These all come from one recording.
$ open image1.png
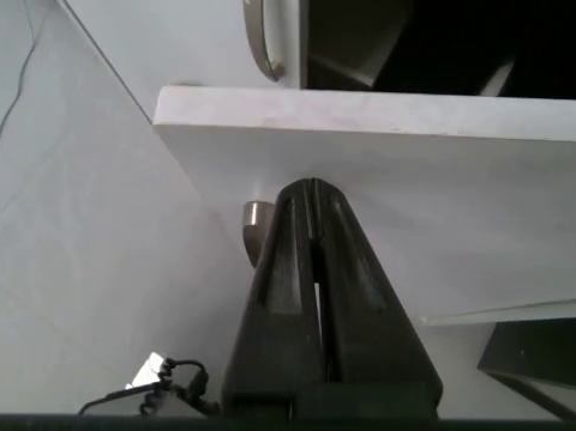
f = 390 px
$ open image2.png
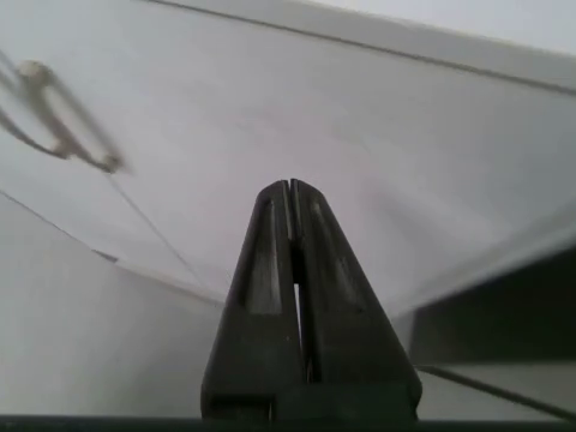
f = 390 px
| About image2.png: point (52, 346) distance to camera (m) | 0.90 |
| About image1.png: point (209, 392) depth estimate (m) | 0.88 |
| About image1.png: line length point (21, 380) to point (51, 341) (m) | 0.11 |
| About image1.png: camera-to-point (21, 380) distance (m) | 0.93 |
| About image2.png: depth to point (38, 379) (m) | 0.88 |
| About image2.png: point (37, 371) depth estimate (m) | 0.88 |
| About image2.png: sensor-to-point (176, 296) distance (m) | 0.92 |
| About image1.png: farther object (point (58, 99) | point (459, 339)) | point (58, 99) |
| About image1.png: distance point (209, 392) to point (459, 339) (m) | 0.57 |
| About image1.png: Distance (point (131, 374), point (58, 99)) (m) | 0.80 |
